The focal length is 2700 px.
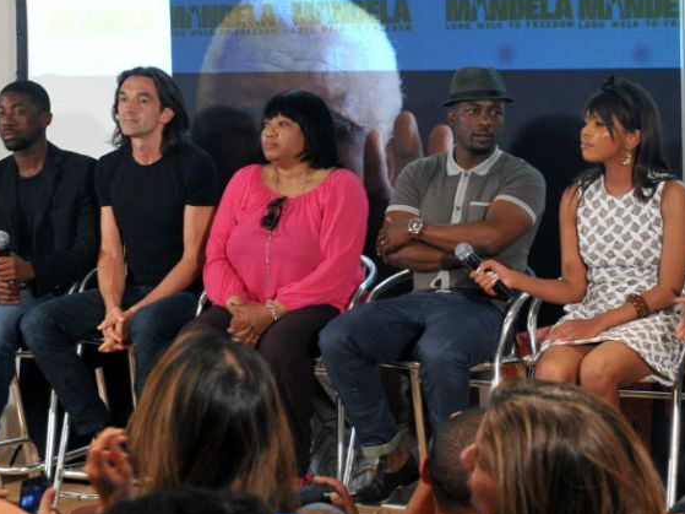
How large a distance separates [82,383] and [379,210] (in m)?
1.50

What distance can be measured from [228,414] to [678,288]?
441cm

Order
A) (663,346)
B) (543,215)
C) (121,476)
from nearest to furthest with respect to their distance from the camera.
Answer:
(121,476) < (663,346) < (543,215)

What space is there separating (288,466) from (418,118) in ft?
19.6

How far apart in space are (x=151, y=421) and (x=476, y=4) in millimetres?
5940

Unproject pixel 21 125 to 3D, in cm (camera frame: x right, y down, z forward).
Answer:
(-134, -55, 1126)

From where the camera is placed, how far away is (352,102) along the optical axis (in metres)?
11.2

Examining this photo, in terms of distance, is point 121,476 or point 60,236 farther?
point 60,236

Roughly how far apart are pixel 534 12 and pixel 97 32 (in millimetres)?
2055

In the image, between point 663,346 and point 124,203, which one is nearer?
point 663,346

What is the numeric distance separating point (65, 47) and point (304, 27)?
1123mm

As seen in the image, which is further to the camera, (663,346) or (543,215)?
(543,215)

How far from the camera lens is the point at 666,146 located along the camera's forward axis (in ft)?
34.1

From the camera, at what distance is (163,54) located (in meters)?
11.6

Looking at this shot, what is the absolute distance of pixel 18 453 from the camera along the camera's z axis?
12150 millimetres

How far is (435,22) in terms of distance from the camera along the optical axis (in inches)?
430

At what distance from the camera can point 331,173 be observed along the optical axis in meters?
10.4

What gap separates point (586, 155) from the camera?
9.50 metres

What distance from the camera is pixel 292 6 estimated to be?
11254 mm

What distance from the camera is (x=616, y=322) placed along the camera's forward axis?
29.9 feet

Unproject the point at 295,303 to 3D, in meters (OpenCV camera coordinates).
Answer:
(-0.17, 0.17, 10.04)

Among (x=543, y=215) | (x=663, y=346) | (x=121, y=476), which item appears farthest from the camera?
(x=543, y=215)

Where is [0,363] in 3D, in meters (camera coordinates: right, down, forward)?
(-1.35, 0.42, 10.65)
